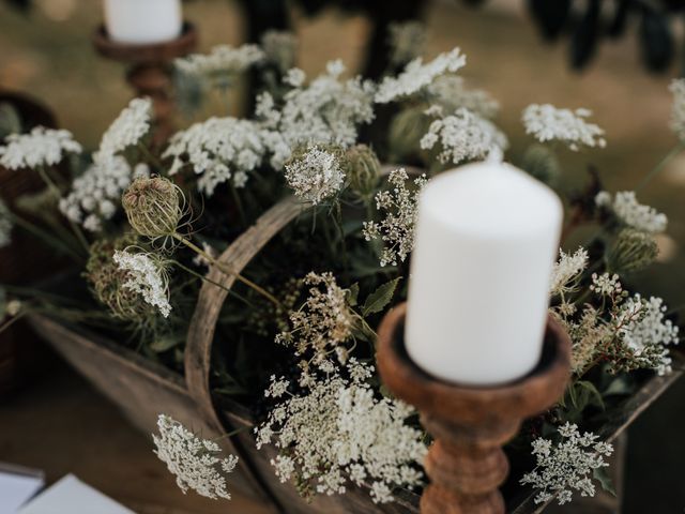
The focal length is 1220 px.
the candle holder rim located at 473,395 - width - 9.0 centimeters
object width the small white blossom cluster located at 343,436 - 9.3 centimeters
nearer to lens (the wooden candle holder located at 150,70 / the candle holder rim located at 473,395) - The candle holder rim
estimated width of the white pillar candle located at 482,273 - 6.6 centimeters
lens-to-small white blossom cluster located at 343,436 distance - 71.0 centimeters
object length the white pillar candle located at 482,273 - 10.4 centimeters
grip width for the flower stem located at 226,269 - 0.3 centimeters
the white pillar candle located at 482,273 depth estimate - 57.1 centimeters
